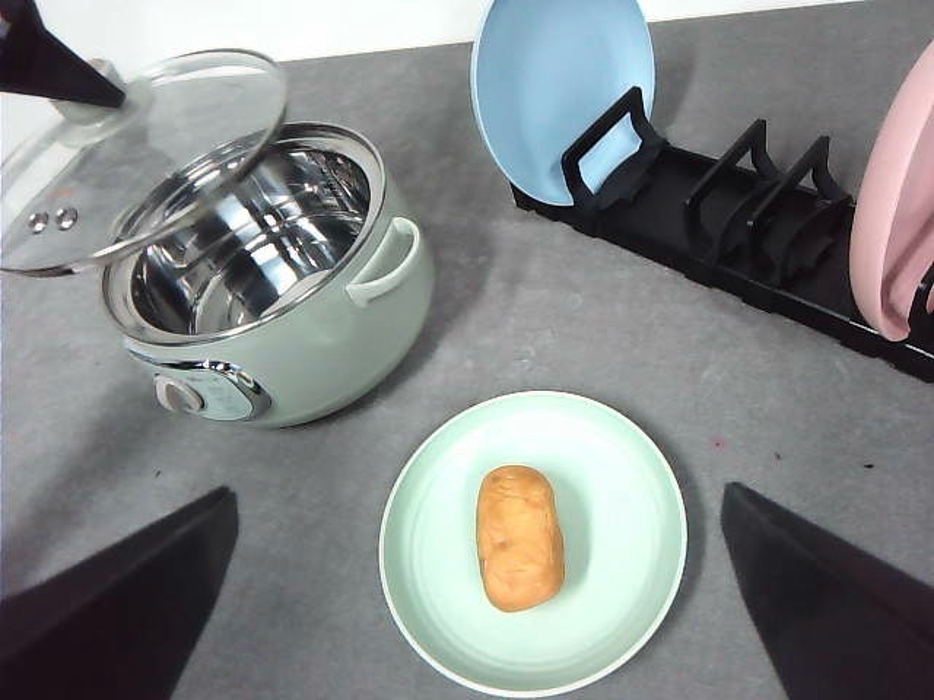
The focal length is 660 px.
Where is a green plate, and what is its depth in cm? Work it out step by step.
Pixel: (620, 502)
Edges: (378, 544), (686, 544)
Apparent span = 686 - 378 = 308 px
Physical span ~ 19.8 cm
Distance from the camera = focal length * physical span / apparent span = 660 * 19.8 / 308 = 42.4 cm
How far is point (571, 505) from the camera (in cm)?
44.7
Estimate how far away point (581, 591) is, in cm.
41.2
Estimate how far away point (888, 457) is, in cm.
41.7
